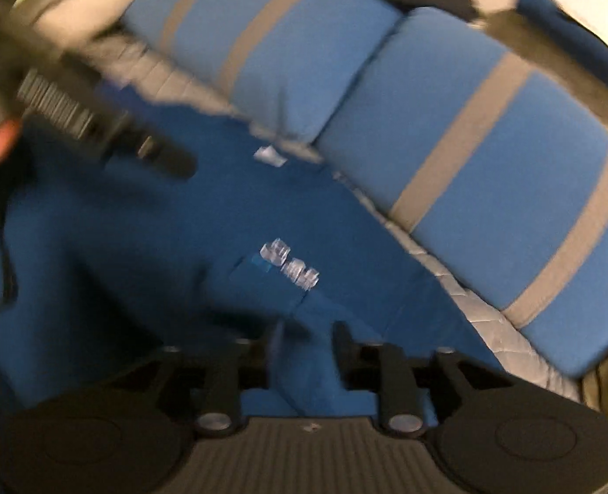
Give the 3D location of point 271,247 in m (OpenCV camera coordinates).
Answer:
(-0.032, 0.000, 0.318)

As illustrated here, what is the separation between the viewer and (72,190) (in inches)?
9.18

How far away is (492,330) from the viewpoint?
0.334m

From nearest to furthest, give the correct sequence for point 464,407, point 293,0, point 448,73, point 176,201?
point 464,407 < point 176,201 < point 448,73 < point 293,0

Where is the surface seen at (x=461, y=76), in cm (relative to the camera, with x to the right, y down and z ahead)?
(21.2, -23.3, 36.1)

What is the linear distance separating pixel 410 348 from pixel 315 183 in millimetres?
231

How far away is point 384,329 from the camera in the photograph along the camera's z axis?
0.290m

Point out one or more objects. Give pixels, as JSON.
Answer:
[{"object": "folded sleeve", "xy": [311, 321]}]

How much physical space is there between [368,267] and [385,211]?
139 mm

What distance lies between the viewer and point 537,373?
0.337 metres

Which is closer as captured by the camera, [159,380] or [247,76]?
[159,380]

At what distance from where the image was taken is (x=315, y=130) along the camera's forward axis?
19.15 inches

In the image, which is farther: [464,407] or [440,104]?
[440,104]

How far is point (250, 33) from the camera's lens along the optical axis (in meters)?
0.462

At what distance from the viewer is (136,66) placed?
1.694ft

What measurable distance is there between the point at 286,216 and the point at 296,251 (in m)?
0.049

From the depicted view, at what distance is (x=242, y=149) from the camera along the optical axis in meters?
0.401

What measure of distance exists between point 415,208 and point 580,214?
237 millimetres
